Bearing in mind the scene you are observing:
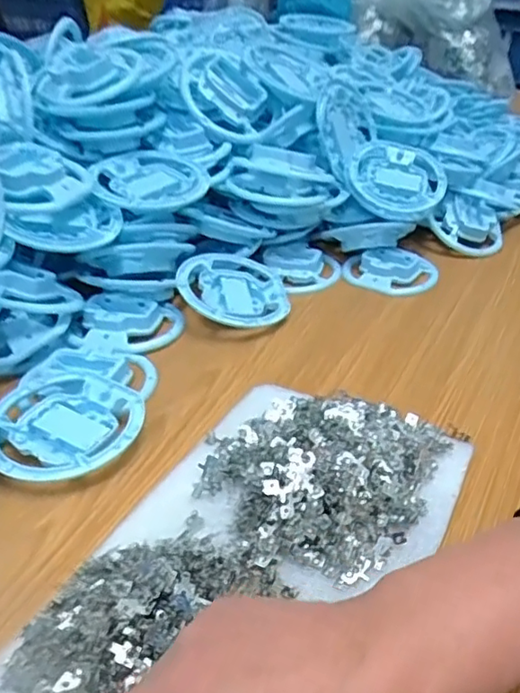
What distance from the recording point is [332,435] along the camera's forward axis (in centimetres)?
39.0

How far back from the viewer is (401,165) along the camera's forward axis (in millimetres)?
720

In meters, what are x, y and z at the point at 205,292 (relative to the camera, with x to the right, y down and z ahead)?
(-0.045, -0.042, 0.627)

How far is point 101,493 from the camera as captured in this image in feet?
1.41

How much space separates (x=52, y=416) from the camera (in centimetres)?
47.8

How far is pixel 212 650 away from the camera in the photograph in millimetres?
205

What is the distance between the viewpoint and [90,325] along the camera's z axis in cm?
60.6

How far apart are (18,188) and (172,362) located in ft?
0.58

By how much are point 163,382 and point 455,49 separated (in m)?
0.98

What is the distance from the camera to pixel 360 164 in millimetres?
720

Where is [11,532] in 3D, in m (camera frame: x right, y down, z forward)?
(-0.153, 0.124, 0.404)

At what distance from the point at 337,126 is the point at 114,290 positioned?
12.24 inches

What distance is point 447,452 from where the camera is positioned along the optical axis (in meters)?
0.42

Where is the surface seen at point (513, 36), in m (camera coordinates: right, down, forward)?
(0.672, -0.775, 1.654)

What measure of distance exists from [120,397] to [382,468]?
0.21 metres

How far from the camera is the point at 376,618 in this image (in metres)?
0.21

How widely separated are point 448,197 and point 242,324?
0.34m

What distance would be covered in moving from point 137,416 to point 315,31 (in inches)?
28.11
